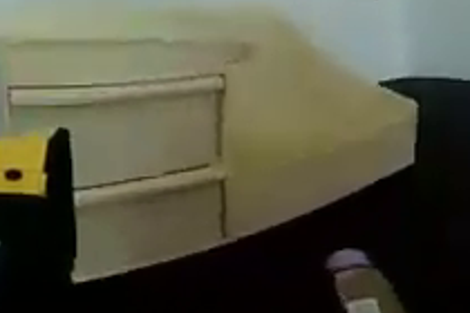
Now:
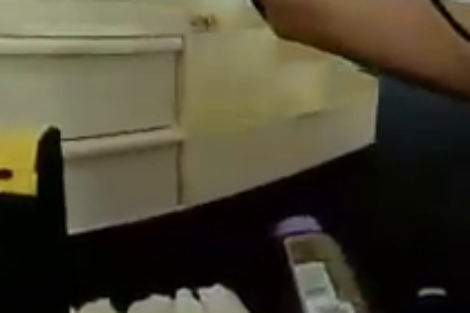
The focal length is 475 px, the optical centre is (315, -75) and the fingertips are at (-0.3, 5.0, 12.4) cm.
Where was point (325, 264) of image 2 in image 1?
[377, 300]
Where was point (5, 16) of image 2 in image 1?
[40, 67]
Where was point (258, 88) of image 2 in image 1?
[298, 119]
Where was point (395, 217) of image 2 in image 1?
[440, 245]
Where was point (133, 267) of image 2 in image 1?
[185, 309]
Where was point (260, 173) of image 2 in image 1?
[302, 203]
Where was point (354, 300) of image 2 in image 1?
out of view
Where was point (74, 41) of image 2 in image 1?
[112, 87]
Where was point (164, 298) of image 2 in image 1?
out of view
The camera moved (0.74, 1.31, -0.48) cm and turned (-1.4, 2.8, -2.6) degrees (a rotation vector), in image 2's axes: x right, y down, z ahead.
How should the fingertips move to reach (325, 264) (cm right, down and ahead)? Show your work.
Same point in image 1: (377, 300)
Lens distortion: too large to triangulate
Depth ~ 16.6 cm
Right of the camera ~ 0.4 cm
Down from the camera ~ 14.6 cm
Offset = (right, down, depth) - fingertips = (0.4, 14.6, 16.6) - (-0.3, 5.0, 12.4) = (0.7, 9.6, 4.2) cm
Would the fingertips close on that exact spot? no
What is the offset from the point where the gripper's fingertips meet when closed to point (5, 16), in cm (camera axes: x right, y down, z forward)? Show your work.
Same point in image 1: (40, 67)
Lens distortion: too large to triangulate
Depth ~ 19.4 cm
Right of the camera ~ -15.2 cm
Down from the camera ~ 4.5 cm
Offset = (right, down, depth) - fingertips = (-15.2, 4.5, 19.4) - (-0.3, 5.0, 12.4) = (-14.9, -0.5, 7.0) cm
Would the fingertips close on that exact spot? no
